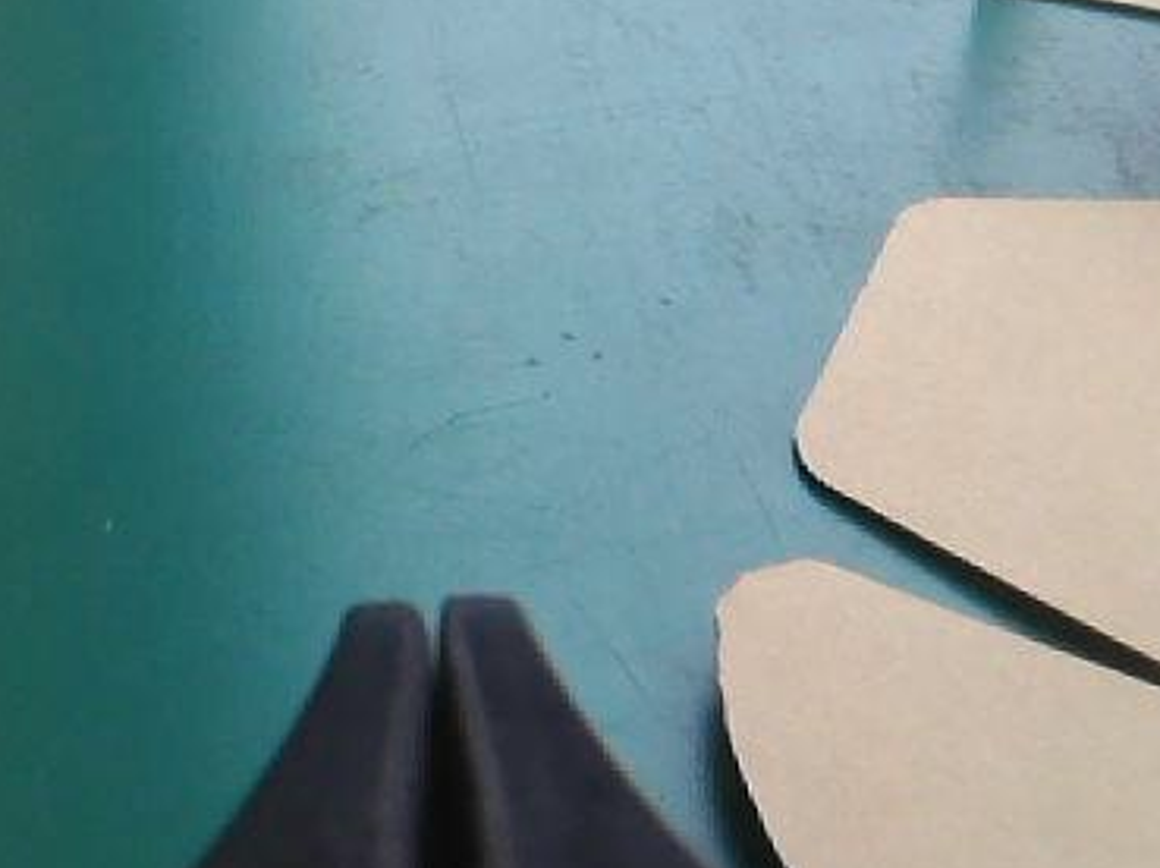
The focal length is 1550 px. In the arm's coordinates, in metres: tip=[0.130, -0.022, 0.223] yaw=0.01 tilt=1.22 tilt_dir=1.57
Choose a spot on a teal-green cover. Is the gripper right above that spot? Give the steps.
Teal-green cover: at (58, 259)
Spot straight below the gripper: below the image
Gap right in the image ≈ -0.098 m
Gap up in the image ≈ 0.276 m
Image right, in the arm's axes = (cos(yaw), sin(yaw)) = (cos(0.01), sin(0.01)) = (1.000, 0.010)
Image up, in the arm's axes = (-sin(yaw), cos(yaw)) = (-0.010, 1.000)
Move = gap right · image right + gap up · image up = -0.098 · (1.000, 0.010) + 0.276 · (-0.010, 1.000) = (-0.101, 0.275) m
Target = tip + move = (0.130, -0.022) + (-0.101, 0.275) = (0.029, 0.253) m
Length of the move = √((-0.101)² + 0.275²) = 0.293 m
Lined up (within 0.02 m)? 0.293 ≥ 0.02, so no
